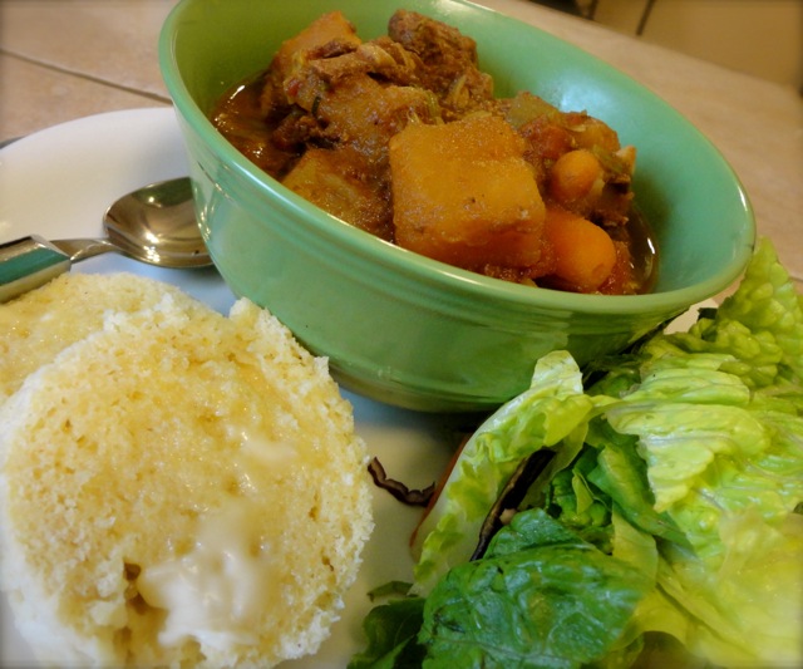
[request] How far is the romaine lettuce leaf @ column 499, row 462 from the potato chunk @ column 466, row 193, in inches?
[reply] 2.4 in
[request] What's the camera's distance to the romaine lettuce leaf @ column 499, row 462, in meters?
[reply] 0.245 m
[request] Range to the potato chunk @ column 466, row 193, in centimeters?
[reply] 23.8 cm
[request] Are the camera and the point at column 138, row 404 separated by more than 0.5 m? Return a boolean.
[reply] false
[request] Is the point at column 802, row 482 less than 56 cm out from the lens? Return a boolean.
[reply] true
